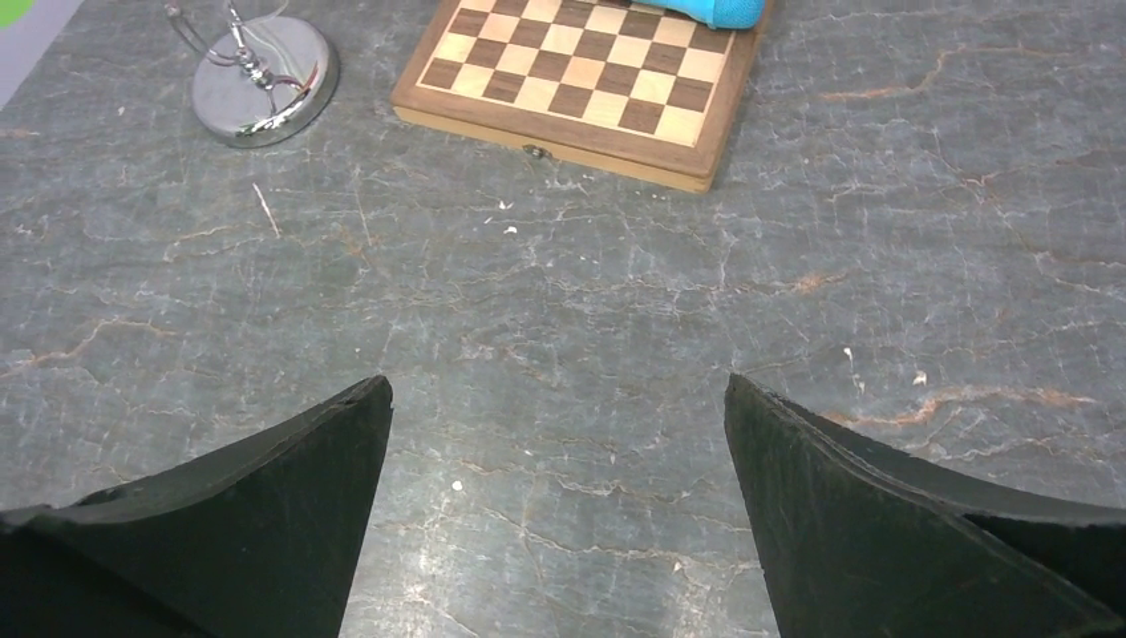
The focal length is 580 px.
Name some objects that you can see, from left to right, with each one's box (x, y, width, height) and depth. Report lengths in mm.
1. round metal stand: [166, 3, 174, 145], 535 mm
2. wooden chess board: [392, 0, 381, 193], 466 mm

